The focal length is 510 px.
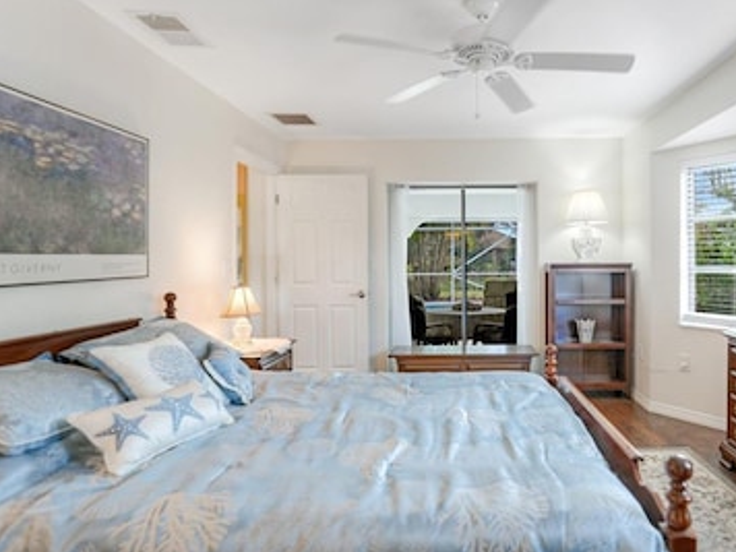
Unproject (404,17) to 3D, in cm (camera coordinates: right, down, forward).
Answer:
(21, -131, 255)

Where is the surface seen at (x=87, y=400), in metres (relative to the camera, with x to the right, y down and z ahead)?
(-0.95, 0.44, 2.02)

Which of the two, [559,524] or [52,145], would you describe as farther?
[52,145]

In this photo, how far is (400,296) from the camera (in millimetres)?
5344

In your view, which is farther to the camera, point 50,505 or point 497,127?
point 497,127

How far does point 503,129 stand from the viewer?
467cm

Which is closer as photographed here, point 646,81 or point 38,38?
point 38,38

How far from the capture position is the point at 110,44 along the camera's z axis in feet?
9.51

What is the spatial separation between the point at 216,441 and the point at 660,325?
150 inches

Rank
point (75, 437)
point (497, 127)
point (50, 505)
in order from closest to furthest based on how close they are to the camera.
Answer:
point (50, 505), point (75, 437), point (497, 127)

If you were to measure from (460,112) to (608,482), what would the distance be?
3424mm

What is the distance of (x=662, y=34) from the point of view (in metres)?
2.53

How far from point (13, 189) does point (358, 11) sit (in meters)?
1.68

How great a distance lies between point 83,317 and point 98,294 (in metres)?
0.14

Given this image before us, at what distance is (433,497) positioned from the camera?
1.44 meters

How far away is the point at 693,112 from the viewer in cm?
328

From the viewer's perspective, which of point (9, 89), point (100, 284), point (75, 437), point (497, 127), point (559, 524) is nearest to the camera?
point (559, 524)

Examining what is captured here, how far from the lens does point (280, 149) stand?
5261 mm

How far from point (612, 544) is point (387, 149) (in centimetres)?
450

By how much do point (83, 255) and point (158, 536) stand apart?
1.67 m

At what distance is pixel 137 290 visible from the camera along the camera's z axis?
10.2ft

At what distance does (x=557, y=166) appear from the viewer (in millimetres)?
4916

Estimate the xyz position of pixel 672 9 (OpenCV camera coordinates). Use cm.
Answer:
(152, -133, 226)
